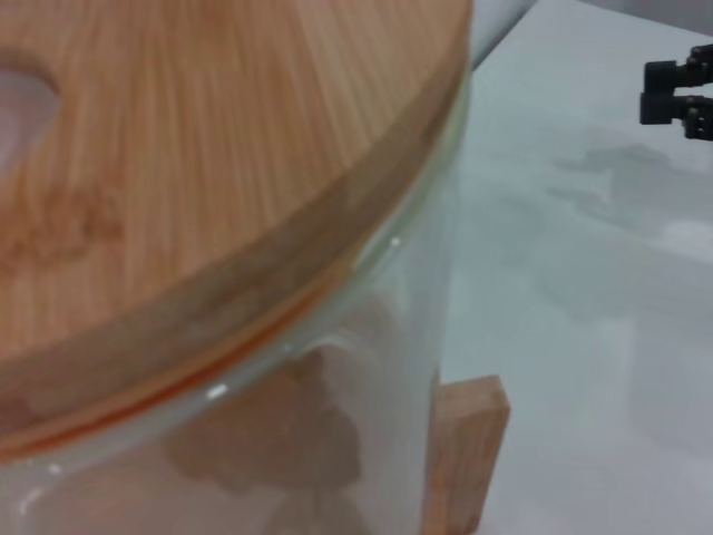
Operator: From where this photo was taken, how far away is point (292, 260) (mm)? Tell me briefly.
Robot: Point (292, 260) is at a depth of 69 mm.
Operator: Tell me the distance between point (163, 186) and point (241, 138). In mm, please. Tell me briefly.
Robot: The 3D distance between point (163, 186) and point (241, 138) comes to 10 mm.
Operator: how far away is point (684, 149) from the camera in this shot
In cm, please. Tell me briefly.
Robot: From where the picture was taken, point (684, 149) is about 49 cm away.
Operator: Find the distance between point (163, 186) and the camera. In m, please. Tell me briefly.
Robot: Measured from the camera, point (163, 186) is 0.07 m away.
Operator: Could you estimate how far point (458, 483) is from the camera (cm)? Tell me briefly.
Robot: The range from the camera to point (458, 483) is 28 cm.
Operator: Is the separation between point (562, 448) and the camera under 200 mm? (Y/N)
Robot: N
